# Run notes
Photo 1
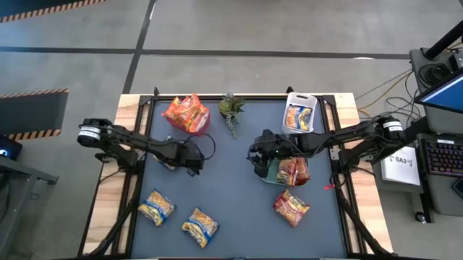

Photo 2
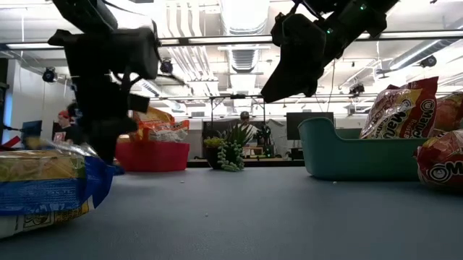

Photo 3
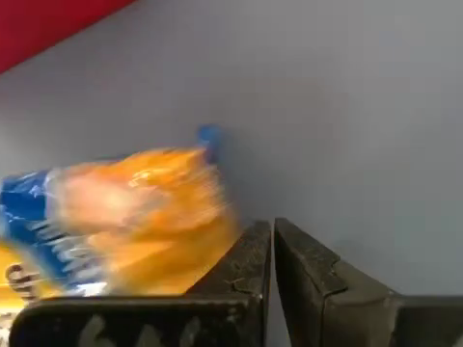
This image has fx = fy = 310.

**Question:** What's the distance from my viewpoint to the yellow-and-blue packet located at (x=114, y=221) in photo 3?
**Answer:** Approximately 10.5 cm

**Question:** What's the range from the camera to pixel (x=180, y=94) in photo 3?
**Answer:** Approximately 13.4 cm

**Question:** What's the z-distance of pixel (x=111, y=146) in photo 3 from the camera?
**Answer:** Approximately 14.6 cm

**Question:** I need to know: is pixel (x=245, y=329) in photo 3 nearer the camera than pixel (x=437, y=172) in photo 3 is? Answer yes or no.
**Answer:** Yes

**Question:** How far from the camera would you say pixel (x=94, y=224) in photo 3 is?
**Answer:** Approximately 10.7 cm

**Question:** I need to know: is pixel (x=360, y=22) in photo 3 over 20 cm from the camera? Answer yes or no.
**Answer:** No

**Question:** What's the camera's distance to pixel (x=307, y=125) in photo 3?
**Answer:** Approximately 11.9 cm

